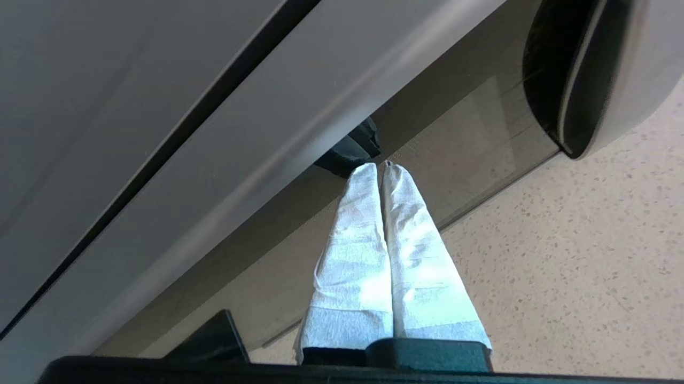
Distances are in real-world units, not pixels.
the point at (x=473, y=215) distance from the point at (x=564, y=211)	7.5 centimeters
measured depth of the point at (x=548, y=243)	29.5 centimeters
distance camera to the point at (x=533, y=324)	29.3 centimeters
